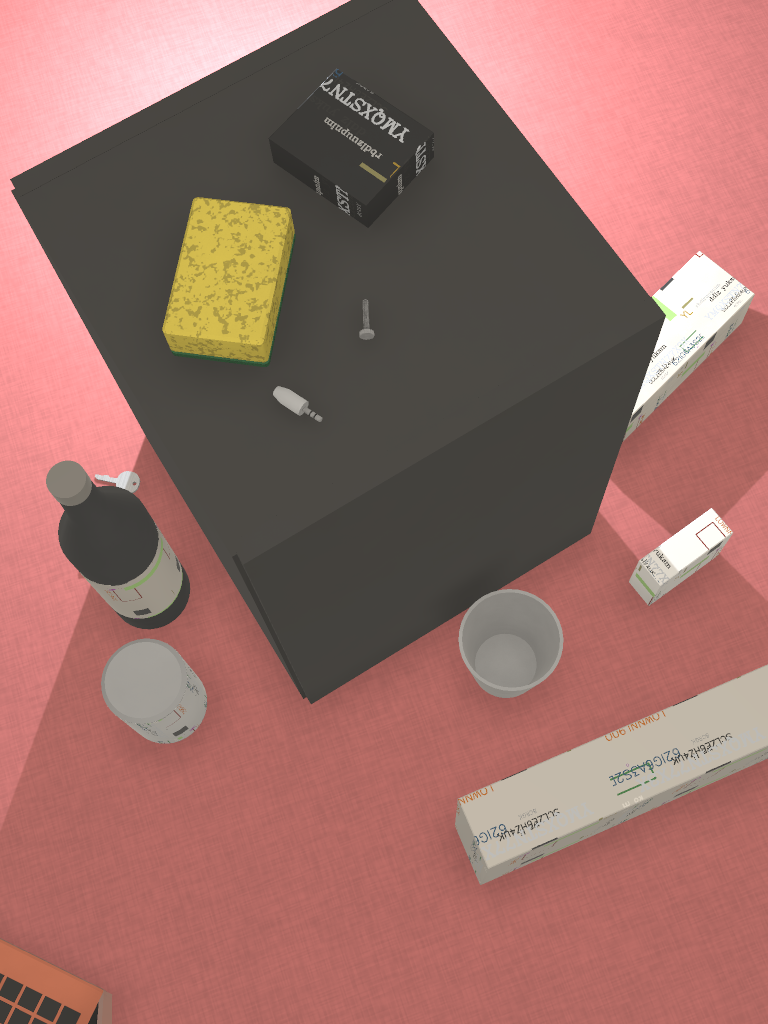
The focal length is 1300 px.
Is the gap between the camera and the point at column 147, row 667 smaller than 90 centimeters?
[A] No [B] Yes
A
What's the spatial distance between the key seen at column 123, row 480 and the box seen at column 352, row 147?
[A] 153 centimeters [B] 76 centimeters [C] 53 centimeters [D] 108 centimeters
C
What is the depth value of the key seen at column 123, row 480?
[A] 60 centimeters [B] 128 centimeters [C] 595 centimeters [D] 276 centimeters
B
